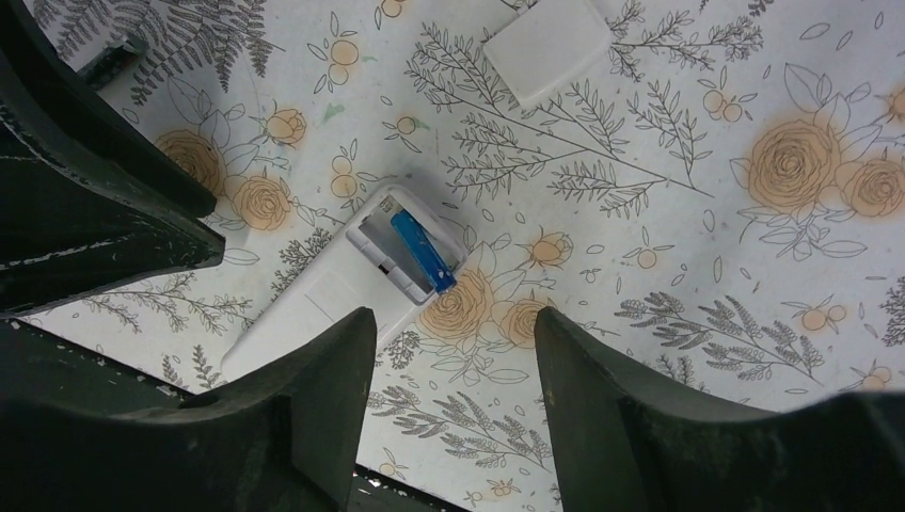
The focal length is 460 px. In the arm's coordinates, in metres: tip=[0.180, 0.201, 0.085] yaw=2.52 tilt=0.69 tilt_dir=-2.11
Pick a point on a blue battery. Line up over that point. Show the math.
Blue battery: pixel (403, 223)
Going straight down, the gripper lands at: (466, 269)
Offset right in the picture ≈ -0.028 m
Offset up in the picture ≈ 0.024 m
Picture right, in the arm's axes = (cos(yaw), sin(yaw)) = (cos(2.52), sin(2.52)) = (-0.813, 0.582)
Picture up, in the arm's axes = (-sin(yaw), cos(yaw)) = (-0.582, -0.813)
Move = offset right · picture right + offset up · picture up = -0.028 · (-0.813, 0.582) + 0.024 · (-0.582, -0.813) = (0.009, -0.036) m
Target = tip + move = (0.180, 0.201) + (0.009, -0.036) = (0.189, 0.165) m
Length of the move = √(0.009² + (-0.036)²) = 0.037 m
Lined up already (within 0.02 m)? 0.037 ≥ 0.02, so no
